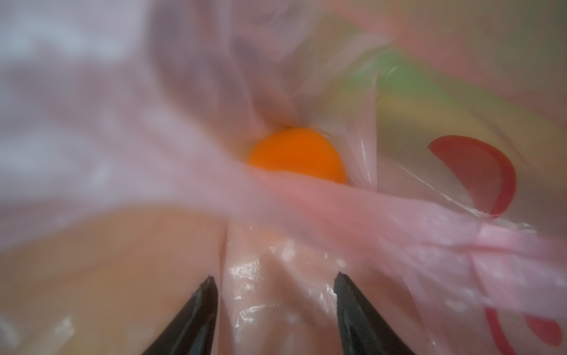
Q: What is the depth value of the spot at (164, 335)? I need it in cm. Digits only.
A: 6.2
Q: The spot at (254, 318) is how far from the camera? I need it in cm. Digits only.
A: 12.5
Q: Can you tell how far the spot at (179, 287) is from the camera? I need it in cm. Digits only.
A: 14.7
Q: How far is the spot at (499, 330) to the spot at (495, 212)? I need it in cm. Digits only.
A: 7.2
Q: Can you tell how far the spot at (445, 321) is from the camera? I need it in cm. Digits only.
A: 11.1
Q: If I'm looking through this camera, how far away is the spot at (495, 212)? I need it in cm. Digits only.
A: 14.1
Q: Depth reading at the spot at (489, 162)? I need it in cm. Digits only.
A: 16.5
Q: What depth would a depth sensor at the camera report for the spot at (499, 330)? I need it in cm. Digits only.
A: 10.6
